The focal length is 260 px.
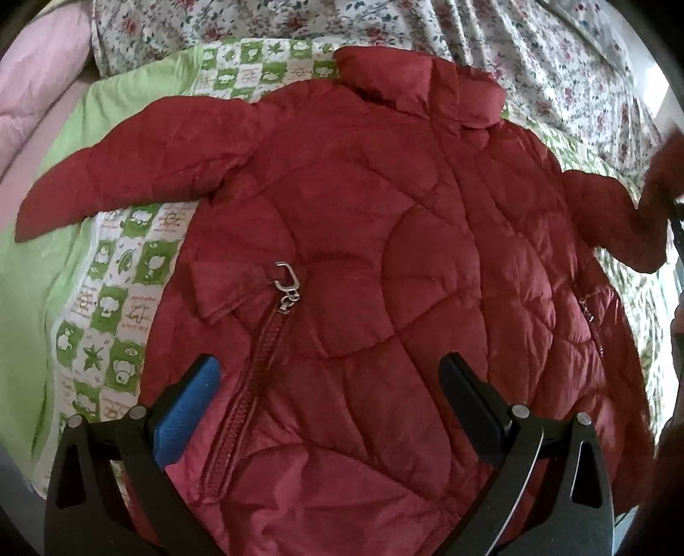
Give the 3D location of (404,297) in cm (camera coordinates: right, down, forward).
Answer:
(5.3, 1.2, 17.9)

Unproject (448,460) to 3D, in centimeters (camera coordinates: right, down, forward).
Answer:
(8.2, 12.3, 13.5)

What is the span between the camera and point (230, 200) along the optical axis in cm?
20.4

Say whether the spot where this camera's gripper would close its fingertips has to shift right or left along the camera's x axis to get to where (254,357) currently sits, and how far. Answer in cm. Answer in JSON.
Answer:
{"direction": "left", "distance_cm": 4.8}

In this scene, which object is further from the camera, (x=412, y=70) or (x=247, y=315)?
(x=412, y=70)

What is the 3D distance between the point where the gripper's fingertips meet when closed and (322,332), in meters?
0.04

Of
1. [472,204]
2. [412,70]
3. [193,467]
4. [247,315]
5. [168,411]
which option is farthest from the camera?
[412,70]

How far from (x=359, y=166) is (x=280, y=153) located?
72mm

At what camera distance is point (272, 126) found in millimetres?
226

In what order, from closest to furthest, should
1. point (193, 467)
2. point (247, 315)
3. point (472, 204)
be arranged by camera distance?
point (193, 467) < point (247, 315) < point (472, 204)

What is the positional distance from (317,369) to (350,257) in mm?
80

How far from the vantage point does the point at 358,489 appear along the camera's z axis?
12.0cm

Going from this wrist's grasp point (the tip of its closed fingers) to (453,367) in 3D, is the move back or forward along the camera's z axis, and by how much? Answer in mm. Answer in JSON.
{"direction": "back", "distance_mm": 39}

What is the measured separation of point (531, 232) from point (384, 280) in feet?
0.59

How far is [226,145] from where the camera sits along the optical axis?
21.0cm

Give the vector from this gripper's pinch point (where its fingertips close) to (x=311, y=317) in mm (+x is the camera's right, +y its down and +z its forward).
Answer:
(-12, -10, 40)

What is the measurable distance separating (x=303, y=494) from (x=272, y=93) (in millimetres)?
405

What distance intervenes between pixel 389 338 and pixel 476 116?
34.5cm

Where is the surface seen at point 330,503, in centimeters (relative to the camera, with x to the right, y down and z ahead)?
(0.1, 12.9, 11.2)

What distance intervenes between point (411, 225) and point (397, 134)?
0.12 meters

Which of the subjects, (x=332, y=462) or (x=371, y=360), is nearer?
(x=332, y=462)

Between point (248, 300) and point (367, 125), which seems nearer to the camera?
point (248, 300)

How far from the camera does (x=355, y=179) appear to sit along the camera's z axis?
7.86 inches

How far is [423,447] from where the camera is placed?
5.45 inches

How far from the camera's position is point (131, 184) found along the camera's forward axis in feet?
0.68

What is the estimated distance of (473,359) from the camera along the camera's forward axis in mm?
167

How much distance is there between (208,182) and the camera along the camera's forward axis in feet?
0.70
